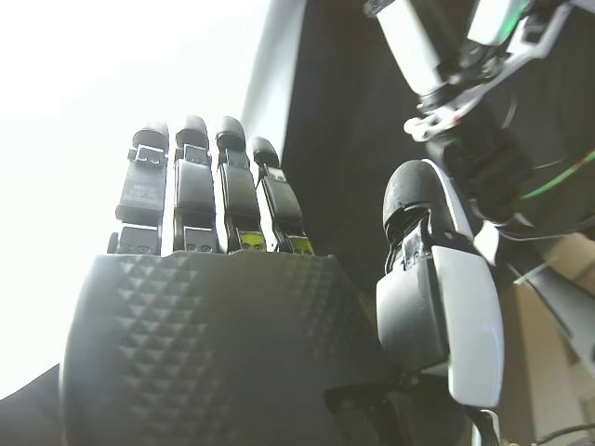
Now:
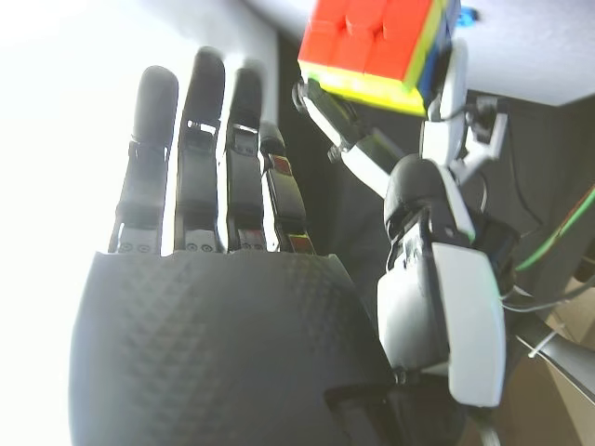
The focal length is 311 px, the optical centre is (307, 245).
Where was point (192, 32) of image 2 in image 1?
out of view
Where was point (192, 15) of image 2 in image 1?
out of view
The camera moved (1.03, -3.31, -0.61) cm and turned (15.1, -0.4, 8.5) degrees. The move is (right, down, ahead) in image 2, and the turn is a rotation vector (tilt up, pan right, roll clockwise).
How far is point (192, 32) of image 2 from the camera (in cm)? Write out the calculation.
Same point in image 1: out of view, so can't triangulate
Depth ≈ 41.8 cm
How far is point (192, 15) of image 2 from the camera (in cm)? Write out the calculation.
Same point in image 1: out of view, so can't triangulate
Depth ≈ 41.2 cm
